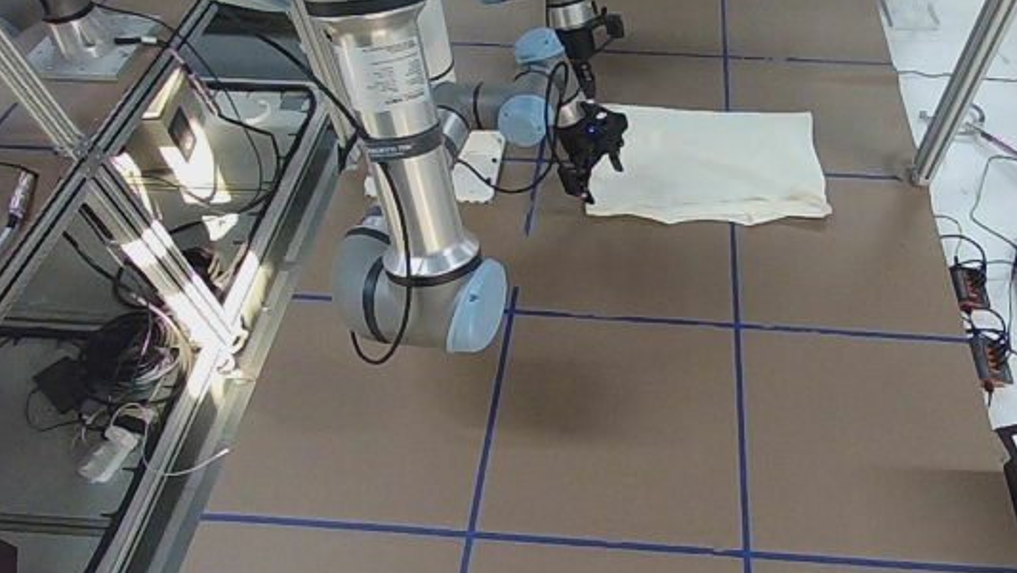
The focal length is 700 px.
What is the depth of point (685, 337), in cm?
122.0
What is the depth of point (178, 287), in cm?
189.1
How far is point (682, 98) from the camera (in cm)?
161.2
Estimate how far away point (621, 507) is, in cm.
104.4
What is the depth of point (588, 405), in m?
1.144
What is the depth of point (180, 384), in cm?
197.0
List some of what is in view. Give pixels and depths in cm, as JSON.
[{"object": "pink reach grabber stick", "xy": [975, 127], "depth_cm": 168.5}]
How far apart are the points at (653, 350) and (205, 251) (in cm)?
173.9
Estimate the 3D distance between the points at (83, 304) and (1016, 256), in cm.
255.2
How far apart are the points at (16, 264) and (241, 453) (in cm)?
72.9
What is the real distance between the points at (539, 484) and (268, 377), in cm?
49.7
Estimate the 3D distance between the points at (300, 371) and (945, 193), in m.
1.382
